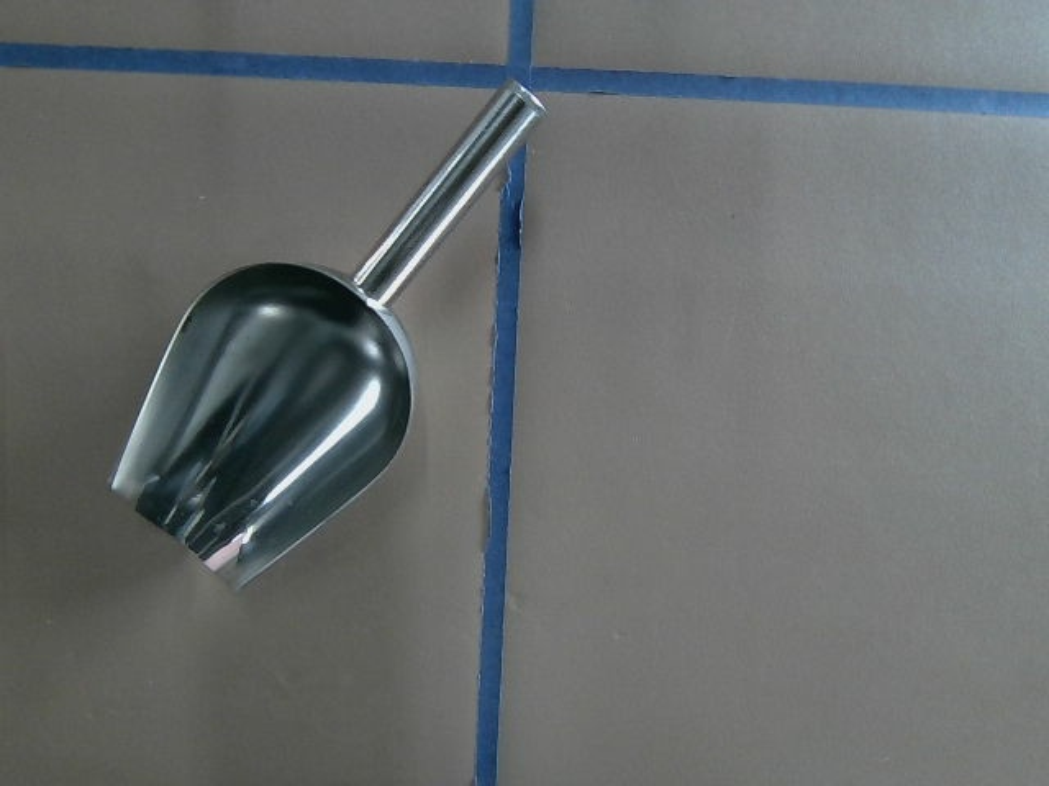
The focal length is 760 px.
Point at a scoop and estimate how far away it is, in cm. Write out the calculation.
Pixel: (271, 420)
Opposite edges: (172, 535), (525, 87)
Span in the image = sqrt((525 - 172)**2 + (535 - 87)**2) = 570 px
Actual span ~ 23.3 cm
Distance = focal length * actual span / span in the image = 760 * 23.3 / 570 = 31.1 cm
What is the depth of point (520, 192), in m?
0.326
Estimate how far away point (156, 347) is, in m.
0.332
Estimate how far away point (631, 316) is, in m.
0.332
